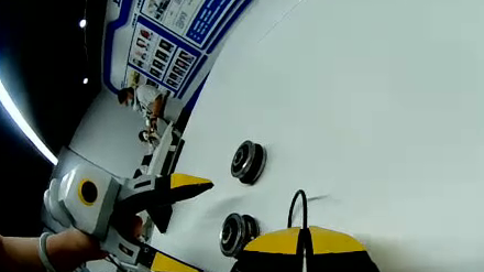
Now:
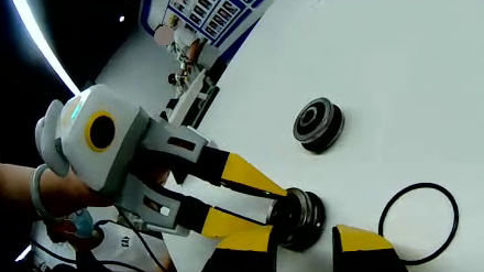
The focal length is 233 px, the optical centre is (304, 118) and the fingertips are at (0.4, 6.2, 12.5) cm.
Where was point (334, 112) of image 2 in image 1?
[256, 150]
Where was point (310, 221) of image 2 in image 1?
[244, 238]
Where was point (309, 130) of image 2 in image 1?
[239, 167]
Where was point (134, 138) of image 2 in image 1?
[112, 196]
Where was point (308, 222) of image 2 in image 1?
[242, 239]
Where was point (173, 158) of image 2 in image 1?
[139, 196]
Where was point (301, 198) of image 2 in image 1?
[238, 221]
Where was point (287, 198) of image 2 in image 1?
[228, 223]
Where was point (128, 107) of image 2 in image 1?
[103, 174]
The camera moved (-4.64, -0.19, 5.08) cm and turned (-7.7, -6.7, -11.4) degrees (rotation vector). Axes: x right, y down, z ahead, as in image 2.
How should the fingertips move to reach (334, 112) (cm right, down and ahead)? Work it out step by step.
Match in image 1: (256, 150)
Lens distortion: small
Corrected for the turn = (256, 150) rotated by (7.7, 6.7, 11.4) degrees = (282, 111)
Disparity in x = 282 - 334 = -52 px
Pixels from centre = 282 - 304 = -22 px
Depth = (focal length · move right - pixels from centre · move ahead) / disparity = (233 · (-4.64) - (-22) · 5.08) / (-52) = (-1081.12 - (-111.76)) / (-52) = -969.36 / (-52) = 18.6 cm
Right of the camera = (x - centre x) · depth / focal length = (334 - 304) · 18.6 / 233 = 2.4 cm
Down from the camera = (y - centre y) · depth / focal length = (112 - 118) · 18.6 / 233 = -0.5 cm
Offset = (right, down, depth) - fingertips = (2.4, -0.5, 18.6) - (0.4, 6.2, 12.5) = (2.0, -6.7, 6.1) cm
Between the fingers? no
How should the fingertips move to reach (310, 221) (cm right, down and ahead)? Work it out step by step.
Match in image 1: (244, 238)
Lens distortion: too large to triangulate
Depth ≈ 13.4 cm
Right of the camera ≈ 0.4 cm
Down from the camera ≈ 6.4 cm
Offset = (right, down, depth) - fingertips = (0.4, 6.4, 13.4) - (0.4, 6.2, 12.5) = (0.0, 0.2, 0.9) cm
Between the fingers? maybe
